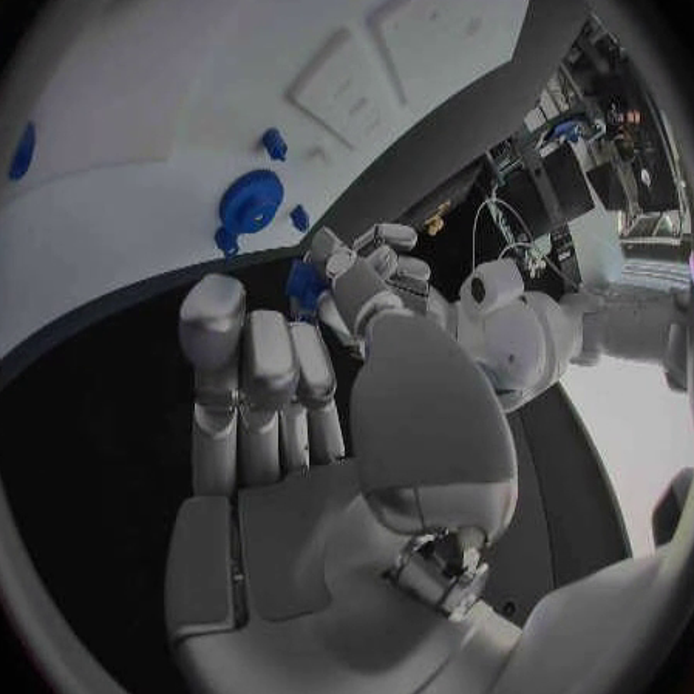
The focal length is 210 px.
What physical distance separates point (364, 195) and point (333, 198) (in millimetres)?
91

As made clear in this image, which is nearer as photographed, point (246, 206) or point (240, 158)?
point (240, 158)

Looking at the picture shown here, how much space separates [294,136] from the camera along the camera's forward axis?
12.8 centimetres

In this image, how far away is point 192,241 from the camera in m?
0.148

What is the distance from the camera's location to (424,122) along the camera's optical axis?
20.0 cm

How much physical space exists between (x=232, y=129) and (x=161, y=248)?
99 millimetres

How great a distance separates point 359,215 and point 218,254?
30.4 cm

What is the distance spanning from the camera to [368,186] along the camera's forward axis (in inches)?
11.98

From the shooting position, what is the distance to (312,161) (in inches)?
6.63

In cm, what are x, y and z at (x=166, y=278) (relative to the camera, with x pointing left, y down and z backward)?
(18.9, -5.6, -16.3)

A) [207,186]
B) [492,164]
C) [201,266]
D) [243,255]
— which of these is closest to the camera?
[207,186]

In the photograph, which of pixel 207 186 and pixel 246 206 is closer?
pixel 207 186

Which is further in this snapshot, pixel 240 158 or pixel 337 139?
pixel 337 139

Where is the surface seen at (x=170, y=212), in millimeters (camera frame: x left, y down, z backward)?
(127, -77, -105)

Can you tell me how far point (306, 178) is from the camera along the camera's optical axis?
18.8cm

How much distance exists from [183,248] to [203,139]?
0.308 ft

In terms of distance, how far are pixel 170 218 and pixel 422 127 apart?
300 mm

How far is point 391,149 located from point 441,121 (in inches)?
3.47

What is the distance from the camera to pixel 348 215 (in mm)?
371

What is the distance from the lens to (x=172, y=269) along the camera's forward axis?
0.506 ft

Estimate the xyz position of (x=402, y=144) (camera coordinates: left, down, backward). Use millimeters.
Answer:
(-78, -223, -229)

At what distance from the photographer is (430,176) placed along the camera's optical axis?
41.4 cm

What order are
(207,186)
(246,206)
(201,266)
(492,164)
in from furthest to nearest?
(492,164) → (201,266) → (246,206) → (207,186)
